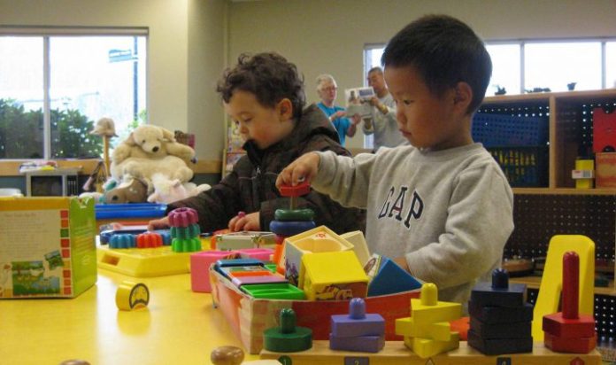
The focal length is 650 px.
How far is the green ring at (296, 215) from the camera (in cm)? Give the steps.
Endpoints: (274, 215), (314, 215)
Real size ≈ 5.2 cm
Apparent size = 314 - 274 = 40 px
Distance from the camera = focal length * real size / apparent size = 650 * 5.2 / 40 = 84.5 cm
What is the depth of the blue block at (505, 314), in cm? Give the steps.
Endpoints: (470, 316), (532, 312)
Real size ≈ 4.8 cm
Apparent size = sqrt((532 - 470)^2 + (316 - 312)^2) = 62 px
Distance from the camera = focal length * real size / apparent size = 650 * 4.8 / 62 = 50.3 cm
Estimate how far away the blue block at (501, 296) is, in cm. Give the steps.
Endpoints: (470, 294), (526, 295)
Real size ≈ 4.2 cm
Apparent size = sqrt((526 - 470)^2 + (295 - 294)^2) = 56 px
Distance from the camera = focal length * real size / apparent size = 650 * 4.2 / 56 = 48.8 cm
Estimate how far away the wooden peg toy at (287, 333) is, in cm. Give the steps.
Endpoints: (263, 333), (312, 333)
Real size ≈ 3.8 cm
Apparent size = 312 - 263 = 49 px
Distance from the camera = focal length * real size / apparent size = 650 * 3.8 / 49 = 50.4 cm
